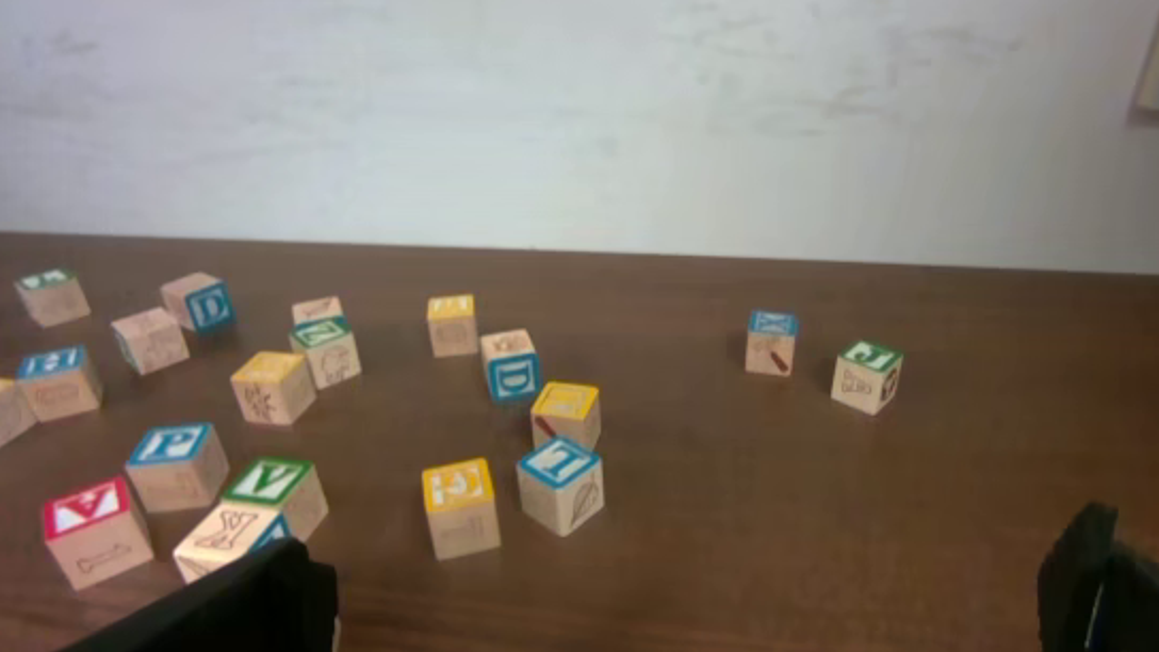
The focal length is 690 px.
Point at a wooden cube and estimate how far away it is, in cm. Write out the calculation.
Location: (96, 538)
Opposite edges: (80, 493), (112, 577)
Span in the image = sqrt((112 - 80)^2 + (577 - 493)^2) = 90 px
Physical span ≈ 4.0 cm
Distance from the camera = focal length * physical span / span in the image = 690 * 4.0 / 90 = 30.7 cm
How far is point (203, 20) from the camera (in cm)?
57.0
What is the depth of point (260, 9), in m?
0.56
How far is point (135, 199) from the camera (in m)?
0.66
